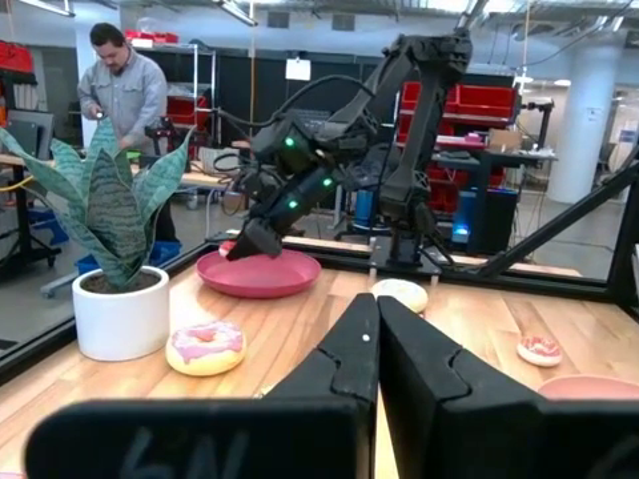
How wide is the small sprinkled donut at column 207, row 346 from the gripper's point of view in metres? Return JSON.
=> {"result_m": 0.078}
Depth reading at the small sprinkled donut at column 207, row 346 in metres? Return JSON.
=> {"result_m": 0.440}
